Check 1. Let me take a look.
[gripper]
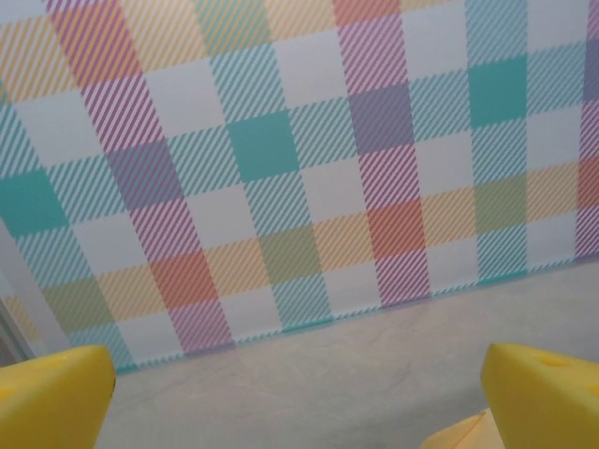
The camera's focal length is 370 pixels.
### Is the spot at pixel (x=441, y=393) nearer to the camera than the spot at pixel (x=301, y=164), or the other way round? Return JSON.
{"estimate": "spot at pixel (x=441, y=393)"}

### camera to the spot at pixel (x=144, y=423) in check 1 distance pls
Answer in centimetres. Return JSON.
{"estimate_cm": 49.1}

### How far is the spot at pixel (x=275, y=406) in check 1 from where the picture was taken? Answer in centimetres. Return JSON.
{"estimate_cm": 47.0}

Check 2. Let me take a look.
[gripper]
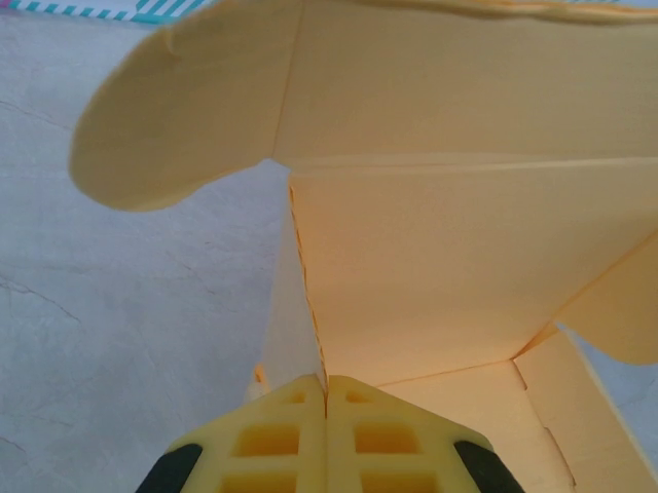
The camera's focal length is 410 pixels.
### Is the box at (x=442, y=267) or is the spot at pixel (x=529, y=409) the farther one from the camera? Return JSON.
{"estimate": "spot at pixel (x=529, y=409)"}

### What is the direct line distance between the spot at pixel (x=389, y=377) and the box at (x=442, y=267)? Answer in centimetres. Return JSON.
{"estimate_cm": 8.4}

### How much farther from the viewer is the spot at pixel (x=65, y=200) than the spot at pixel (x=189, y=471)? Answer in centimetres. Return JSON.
{"estimate_cm": 16.2}

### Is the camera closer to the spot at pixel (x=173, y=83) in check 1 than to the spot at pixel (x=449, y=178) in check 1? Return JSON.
{"estimate": true}

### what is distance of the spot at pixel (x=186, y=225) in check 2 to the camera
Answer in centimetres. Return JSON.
{"estimate_cm": 22.5}

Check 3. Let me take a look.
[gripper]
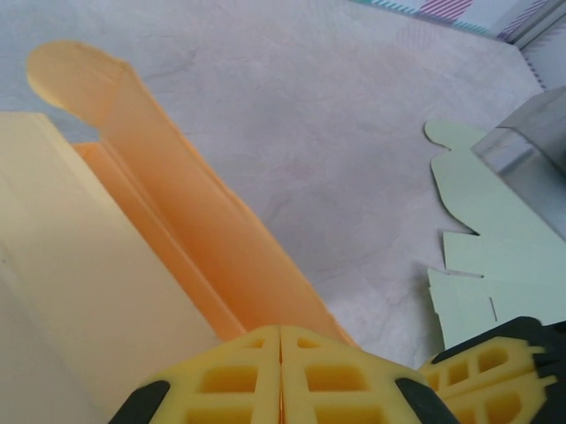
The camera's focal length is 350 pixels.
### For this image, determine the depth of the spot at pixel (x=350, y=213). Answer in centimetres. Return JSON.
{"estimate_cm": 27.6}

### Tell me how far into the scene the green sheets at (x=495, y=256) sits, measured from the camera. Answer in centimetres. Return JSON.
{"estimate_cm": 32.9}

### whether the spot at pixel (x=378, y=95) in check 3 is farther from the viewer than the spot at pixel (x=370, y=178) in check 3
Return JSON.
{"estimate": true}

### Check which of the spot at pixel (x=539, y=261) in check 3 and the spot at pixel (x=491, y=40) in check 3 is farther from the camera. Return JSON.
{"estimate": "spot at pixel (x=491, y=40) in check 3"}

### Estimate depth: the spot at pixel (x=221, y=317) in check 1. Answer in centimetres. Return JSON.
{"estimate_cm": 61.5}

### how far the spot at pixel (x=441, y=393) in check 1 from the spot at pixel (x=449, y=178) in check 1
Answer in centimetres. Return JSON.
{"estimate_cm": 31.3}

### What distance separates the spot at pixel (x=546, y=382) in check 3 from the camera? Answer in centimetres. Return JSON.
{"estimate_cm": 8.7}

